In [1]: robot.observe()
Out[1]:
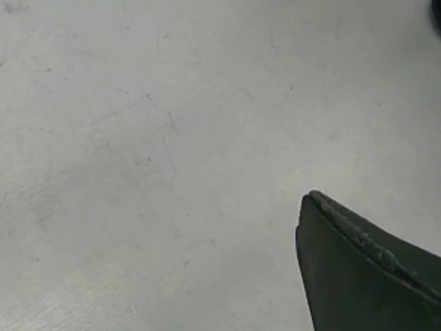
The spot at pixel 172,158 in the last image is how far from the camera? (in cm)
About 42.9 cm.
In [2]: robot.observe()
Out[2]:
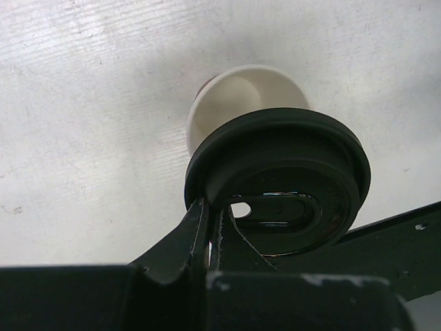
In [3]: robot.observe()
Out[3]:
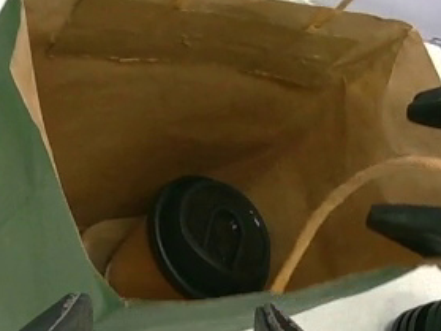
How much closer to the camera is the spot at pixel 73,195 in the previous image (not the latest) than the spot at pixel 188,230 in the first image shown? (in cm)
10.6 cm.
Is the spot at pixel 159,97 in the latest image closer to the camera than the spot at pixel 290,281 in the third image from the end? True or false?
True.
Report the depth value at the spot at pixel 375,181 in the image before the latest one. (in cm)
About 35.8 cm.
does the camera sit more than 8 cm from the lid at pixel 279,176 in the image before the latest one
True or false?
True.
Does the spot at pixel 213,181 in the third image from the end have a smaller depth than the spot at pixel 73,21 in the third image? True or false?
False.
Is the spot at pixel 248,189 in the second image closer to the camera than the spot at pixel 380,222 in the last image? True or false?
True.
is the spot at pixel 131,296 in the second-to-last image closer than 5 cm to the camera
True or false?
True.
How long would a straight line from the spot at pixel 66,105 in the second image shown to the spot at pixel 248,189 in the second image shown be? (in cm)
About 20.7 cm.
